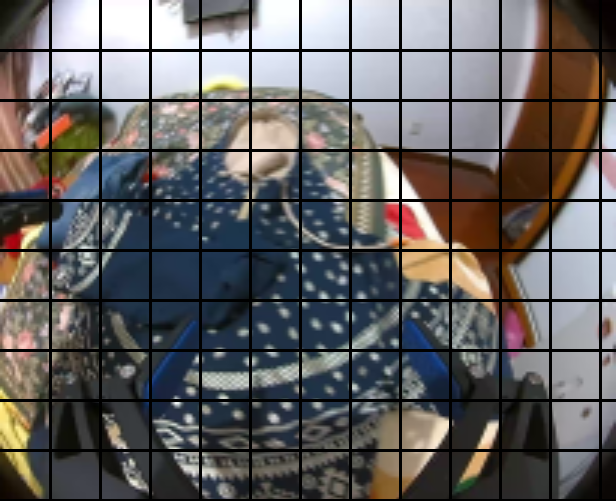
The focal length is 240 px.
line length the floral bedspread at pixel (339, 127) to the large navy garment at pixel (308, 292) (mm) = 443
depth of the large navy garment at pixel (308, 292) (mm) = 248
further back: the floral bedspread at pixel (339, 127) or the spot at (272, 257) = floral bedspread at pixel (339, 127)
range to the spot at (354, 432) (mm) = 152
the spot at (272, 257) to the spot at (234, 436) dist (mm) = 181
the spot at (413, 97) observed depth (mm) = 1130
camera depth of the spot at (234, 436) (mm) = 133
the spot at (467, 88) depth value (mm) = 985
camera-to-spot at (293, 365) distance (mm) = 192
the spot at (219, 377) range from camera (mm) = 173
